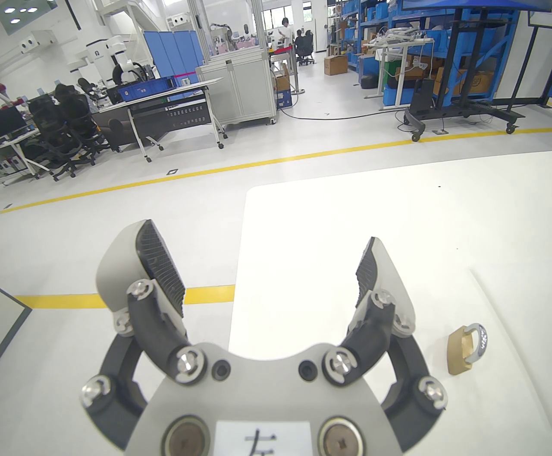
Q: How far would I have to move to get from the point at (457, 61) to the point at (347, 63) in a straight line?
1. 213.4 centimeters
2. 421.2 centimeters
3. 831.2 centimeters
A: 2
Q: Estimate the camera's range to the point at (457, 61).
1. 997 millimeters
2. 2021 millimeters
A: 2
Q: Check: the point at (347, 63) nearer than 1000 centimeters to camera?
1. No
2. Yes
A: 2
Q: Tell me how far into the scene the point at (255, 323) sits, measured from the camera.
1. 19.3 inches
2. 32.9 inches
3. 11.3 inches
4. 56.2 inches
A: 3
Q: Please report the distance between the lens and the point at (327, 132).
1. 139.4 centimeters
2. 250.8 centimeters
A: 2
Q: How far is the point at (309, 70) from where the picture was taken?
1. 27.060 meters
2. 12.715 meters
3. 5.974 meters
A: 3
